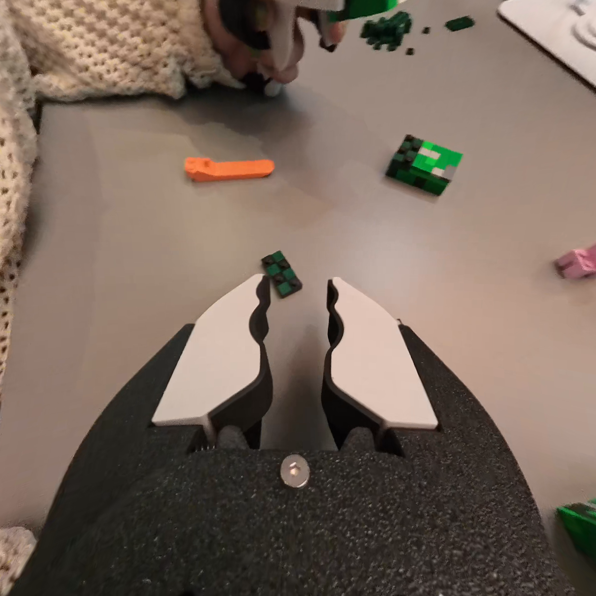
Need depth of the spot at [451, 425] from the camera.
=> About 62 mm
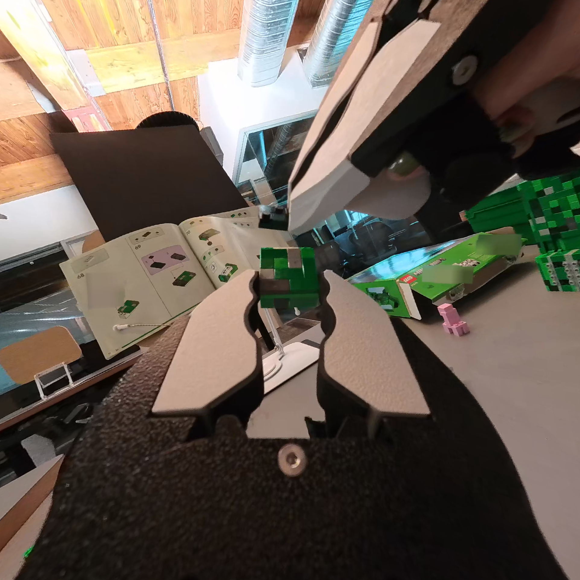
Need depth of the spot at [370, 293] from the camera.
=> About 508 mm
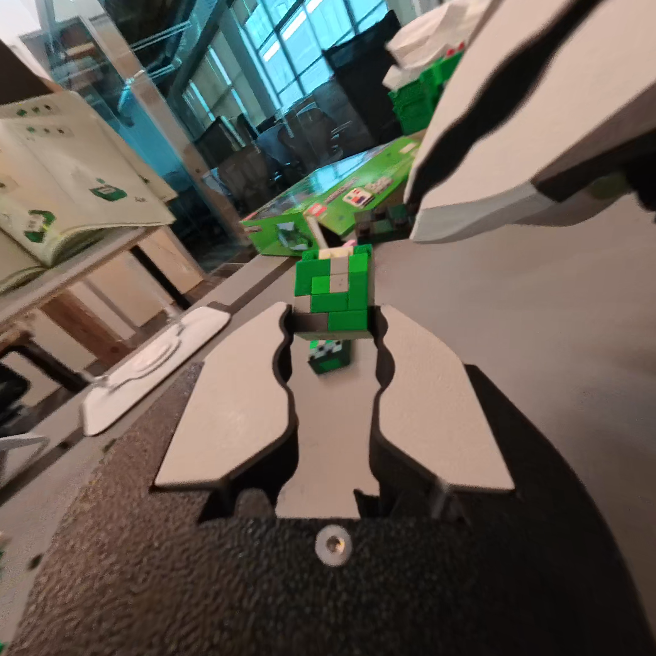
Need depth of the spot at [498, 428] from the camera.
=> About 73 mm
